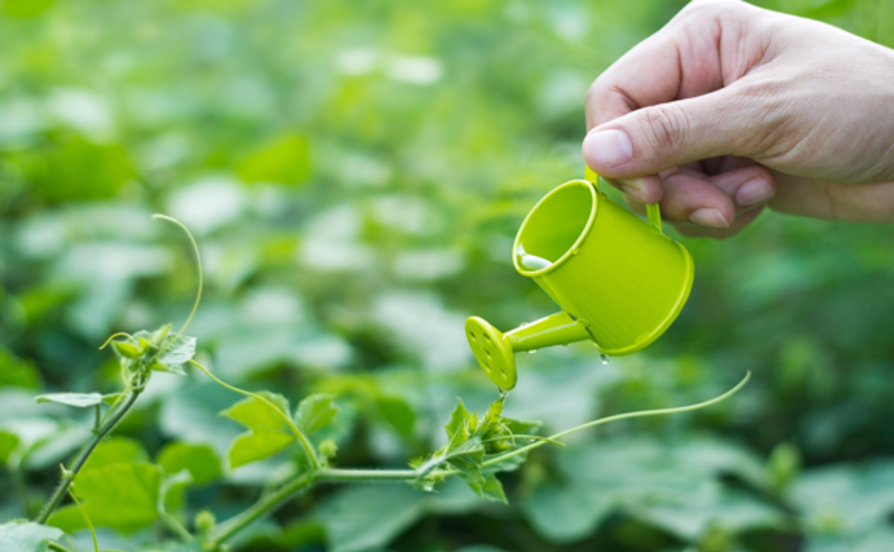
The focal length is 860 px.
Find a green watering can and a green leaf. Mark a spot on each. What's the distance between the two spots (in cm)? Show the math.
Green watering can: at (589, 279), depth ≈ 29.0 cm
Green leaf: at (116, 497), depth ≈ 30.1 cm
Offset in the image plane ≈ 18.0 cm
Depth offset = 30.1 - 29.0 = 1.1 cm
Total distance = sqrt(offset in the image plane^2 + depth offset^2) = sqrt(18.0^2 + 1.1^2) = 18.0 cm
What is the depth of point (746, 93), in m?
0.314
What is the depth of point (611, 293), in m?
0.292
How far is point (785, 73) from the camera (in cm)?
31.9
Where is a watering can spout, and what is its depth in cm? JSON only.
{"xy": [518, 341], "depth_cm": 28.7}
